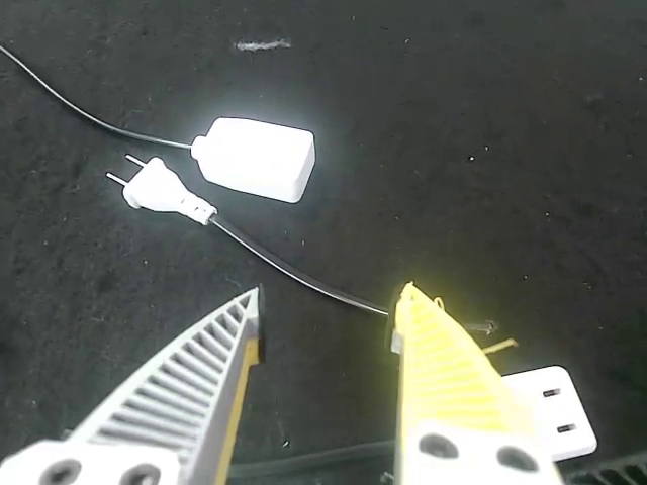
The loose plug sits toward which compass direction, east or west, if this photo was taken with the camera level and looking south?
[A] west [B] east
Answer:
B
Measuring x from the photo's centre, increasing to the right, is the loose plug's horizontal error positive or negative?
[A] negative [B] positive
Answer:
A
